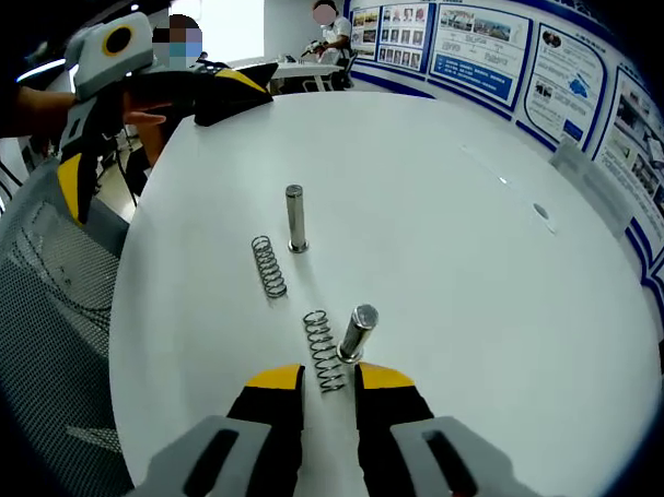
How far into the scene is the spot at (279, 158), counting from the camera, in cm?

Looks like 29.6 centimeters.

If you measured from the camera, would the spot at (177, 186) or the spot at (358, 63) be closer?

Going with the spot at (177, 186).

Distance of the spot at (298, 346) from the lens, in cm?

It's about 13.6 centimeters away.

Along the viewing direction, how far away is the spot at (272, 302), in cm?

Roughly 15.7 centimeters from the viewpoint.

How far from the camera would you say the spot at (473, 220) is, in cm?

It's roughly 23.2 centimeters from the lens.

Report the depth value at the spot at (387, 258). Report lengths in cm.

The spot at (387, 258) sits about 18.8 centimeters away.

